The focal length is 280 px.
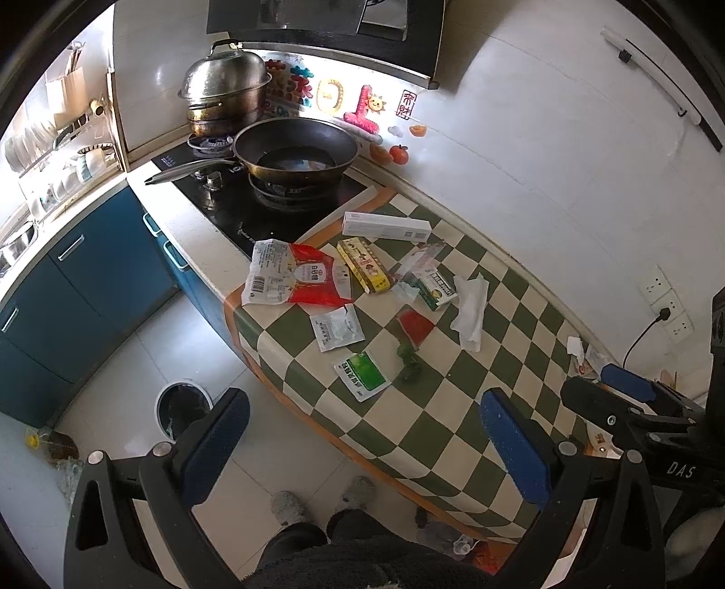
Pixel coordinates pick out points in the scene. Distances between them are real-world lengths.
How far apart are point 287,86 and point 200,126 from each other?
1.084ft

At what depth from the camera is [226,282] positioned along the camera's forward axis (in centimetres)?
49.8

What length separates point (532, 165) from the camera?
0.479 metres

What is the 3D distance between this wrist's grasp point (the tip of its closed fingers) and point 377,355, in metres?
0.366

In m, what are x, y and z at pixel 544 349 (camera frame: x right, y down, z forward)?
(0.459, 0.105, 0.588)

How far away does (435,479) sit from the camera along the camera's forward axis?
396 mm

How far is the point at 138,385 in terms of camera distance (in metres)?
0.948

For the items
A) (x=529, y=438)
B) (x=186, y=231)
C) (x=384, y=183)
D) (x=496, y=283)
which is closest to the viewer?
(x=529, y=438)

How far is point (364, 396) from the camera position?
0.443m

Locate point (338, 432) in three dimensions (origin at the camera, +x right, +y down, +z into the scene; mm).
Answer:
(-48, 235, 484)

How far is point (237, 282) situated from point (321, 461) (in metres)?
0.856

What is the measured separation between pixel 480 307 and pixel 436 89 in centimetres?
51.4

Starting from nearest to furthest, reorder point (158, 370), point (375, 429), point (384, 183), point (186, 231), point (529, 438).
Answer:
point (529, 438), point (375, 429), point (186, 231), point (384, 183), point (158, 370)

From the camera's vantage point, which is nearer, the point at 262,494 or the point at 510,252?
the point at 510,252

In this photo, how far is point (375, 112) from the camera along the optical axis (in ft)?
2.047

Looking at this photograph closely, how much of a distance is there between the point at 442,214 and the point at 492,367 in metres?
0.435

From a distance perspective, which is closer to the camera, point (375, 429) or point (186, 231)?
point (375, 429)

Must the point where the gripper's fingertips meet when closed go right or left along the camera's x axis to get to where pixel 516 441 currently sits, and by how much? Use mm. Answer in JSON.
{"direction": "right", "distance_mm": 54}

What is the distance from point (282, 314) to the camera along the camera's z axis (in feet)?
1.611

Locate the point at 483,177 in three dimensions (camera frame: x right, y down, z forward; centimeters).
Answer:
(29.4, -32.2, 58.1)

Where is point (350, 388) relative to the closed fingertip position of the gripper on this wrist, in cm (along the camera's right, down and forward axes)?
(-2.3, 9.9, 31.5)

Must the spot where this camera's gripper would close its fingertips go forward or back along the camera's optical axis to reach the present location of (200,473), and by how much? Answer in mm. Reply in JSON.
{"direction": "back", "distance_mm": 63}

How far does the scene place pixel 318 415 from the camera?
1.623 feet

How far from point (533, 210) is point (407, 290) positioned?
14.96 inches

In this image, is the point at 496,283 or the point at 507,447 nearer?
the point at 507,447

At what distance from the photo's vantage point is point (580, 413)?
10.7cm

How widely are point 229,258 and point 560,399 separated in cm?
83.3
